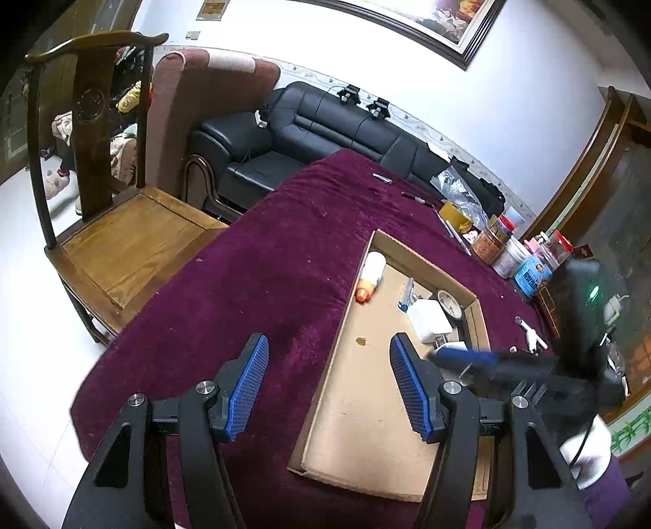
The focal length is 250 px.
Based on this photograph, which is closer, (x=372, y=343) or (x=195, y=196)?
(x=372, y=343)

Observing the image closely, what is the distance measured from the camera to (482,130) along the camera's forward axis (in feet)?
4.27

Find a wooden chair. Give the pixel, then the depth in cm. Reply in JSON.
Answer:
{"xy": [121, 240], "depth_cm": 46.5}

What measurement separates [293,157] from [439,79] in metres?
1.16

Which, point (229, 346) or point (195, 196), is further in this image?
point (195, 196)

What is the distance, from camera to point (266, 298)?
22.2cm

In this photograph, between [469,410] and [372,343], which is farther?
[372,343]

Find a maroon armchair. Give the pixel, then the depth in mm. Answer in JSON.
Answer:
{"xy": [201, 115], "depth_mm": 964}

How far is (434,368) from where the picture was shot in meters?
0.09

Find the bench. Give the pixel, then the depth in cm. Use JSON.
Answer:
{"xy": [265, 265], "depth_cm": 24.7}

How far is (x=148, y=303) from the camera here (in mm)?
168

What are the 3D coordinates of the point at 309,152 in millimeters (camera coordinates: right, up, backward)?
(-104, 735, -1366)

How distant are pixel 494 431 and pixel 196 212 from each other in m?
0.77

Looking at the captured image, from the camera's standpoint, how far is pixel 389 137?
4.418ft

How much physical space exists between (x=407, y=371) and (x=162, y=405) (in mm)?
96

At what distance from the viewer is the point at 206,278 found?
20.5 centimetres

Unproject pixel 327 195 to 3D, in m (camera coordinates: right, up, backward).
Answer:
(0.002, 0.135, -0.409)

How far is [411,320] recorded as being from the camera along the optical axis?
0.29 meters

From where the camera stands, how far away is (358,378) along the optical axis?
21.0 cm

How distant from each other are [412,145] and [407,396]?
1629mm

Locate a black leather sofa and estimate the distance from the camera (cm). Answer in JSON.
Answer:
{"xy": [325, 134], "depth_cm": 136.4}
